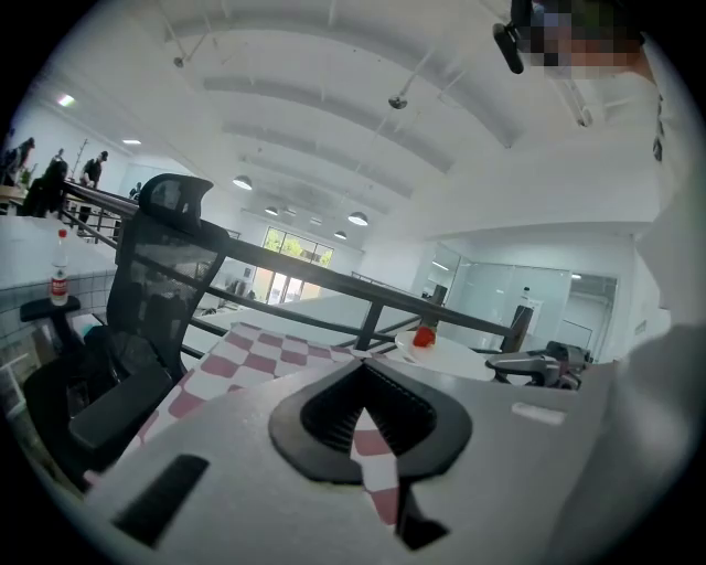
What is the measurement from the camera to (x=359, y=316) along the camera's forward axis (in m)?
2.42

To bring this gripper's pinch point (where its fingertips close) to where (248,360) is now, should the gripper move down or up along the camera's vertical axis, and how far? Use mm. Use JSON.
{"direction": "down", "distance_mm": 174}

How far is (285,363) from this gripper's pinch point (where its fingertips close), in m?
0.47

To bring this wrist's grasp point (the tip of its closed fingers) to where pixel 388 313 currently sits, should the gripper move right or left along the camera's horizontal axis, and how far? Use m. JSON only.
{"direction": "right", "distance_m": 0.493}

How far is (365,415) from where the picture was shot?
0.36 m

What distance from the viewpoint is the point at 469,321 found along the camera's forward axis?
3.292 ft

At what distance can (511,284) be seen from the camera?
10.314 ft

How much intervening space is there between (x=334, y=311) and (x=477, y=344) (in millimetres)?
3678

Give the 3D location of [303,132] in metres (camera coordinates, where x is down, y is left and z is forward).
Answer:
(-3.543, 1.270, 3.094)

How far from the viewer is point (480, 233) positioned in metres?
2.28

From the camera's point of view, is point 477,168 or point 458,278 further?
point 458,278

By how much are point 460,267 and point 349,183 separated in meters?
4.14

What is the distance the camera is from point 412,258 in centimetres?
404.8

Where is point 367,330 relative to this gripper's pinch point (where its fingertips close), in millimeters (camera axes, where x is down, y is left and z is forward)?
(198, -46, 723)

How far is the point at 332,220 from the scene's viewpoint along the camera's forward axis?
6.26 metres

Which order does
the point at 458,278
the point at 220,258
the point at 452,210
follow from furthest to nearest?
1. the point at 458,278
2. the point at 452,210
3. the point at 220,258

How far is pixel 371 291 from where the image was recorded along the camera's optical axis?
0.78 m

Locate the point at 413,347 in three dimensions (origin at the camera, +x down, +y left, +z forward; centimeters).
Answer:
(10.4, -8.8, 24.6)

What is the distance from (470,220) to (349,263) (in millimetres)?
4778

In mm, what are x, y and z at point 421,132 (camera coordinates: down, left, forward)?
(-2826, -1226, 2427)

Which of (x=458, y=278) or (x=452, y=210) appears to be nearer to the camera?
(x=452, y=210)

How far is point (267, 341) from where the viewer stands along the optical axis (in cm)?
53.7

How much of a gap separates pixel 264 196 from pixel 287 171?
1868mm

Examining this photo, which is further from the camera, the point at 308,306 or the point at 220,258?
the point at 308,306

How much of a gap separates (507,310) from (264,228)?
8.03 m

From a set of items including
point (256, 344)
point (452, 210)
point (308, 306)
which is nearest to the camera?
point (256, 344)

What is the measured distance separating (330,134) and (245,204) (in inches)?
177.71
